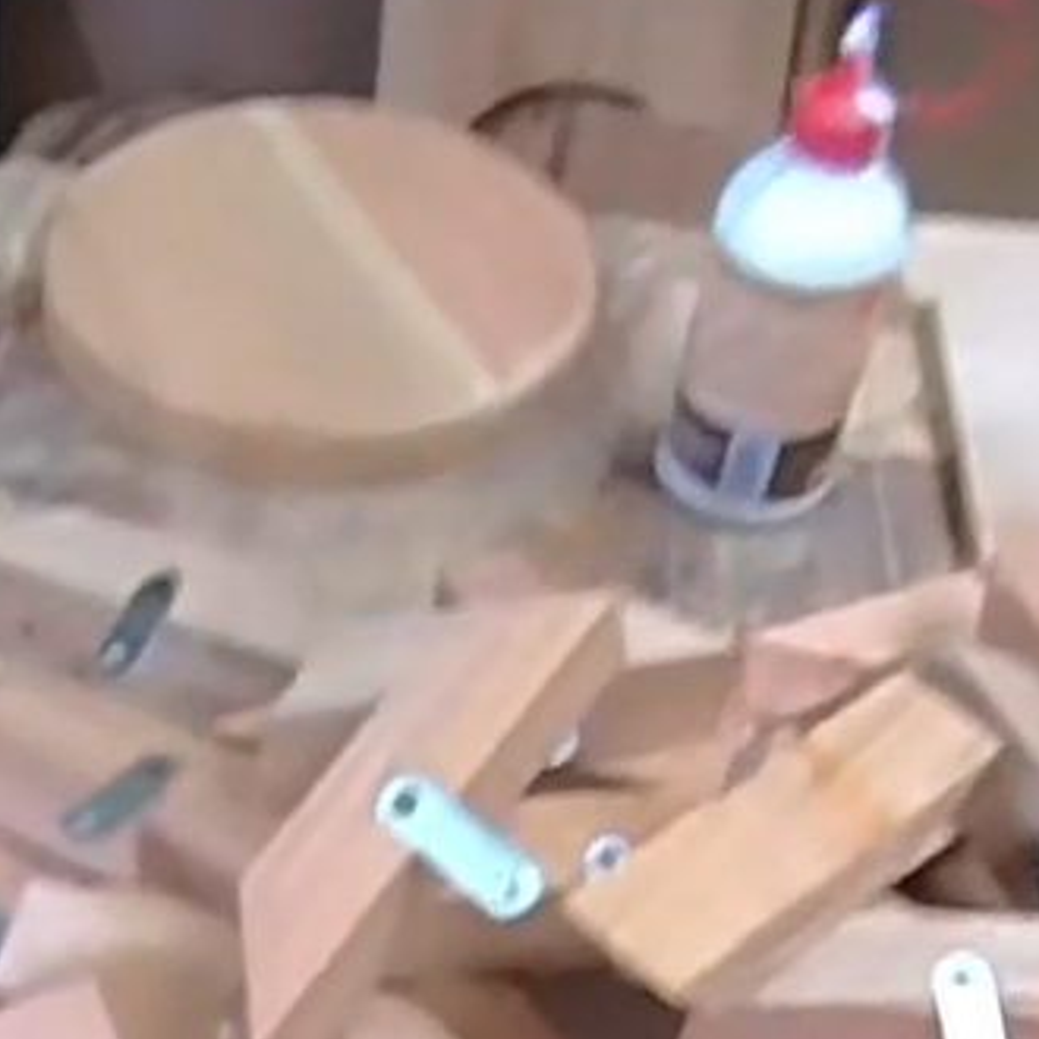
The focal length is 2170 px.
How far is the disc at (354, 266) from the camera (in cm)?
97.5
